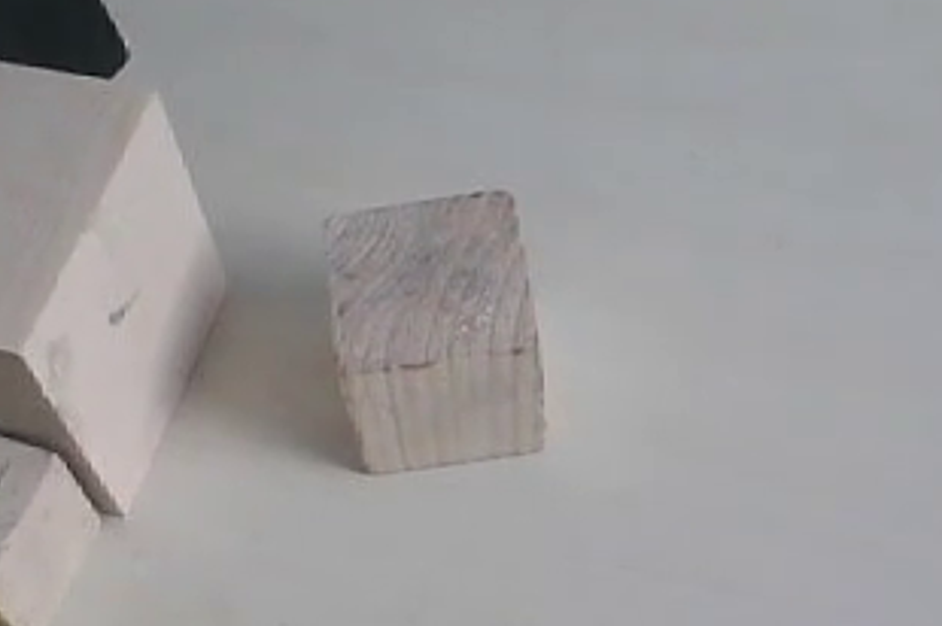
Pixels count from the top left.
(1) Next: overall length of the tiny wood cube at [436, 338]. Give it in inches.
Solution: Roughly 2.7 inches.
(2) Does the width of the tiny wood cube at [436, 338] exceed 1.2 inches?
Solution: yes
